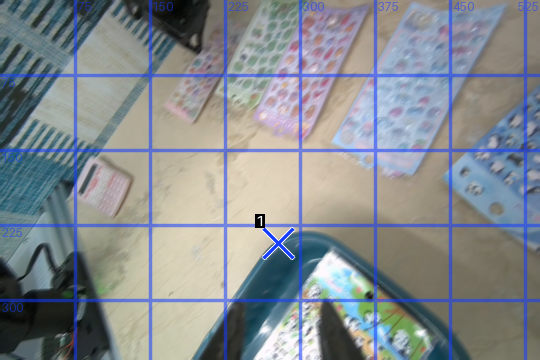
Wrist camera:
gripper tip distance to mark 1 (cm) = 9.7
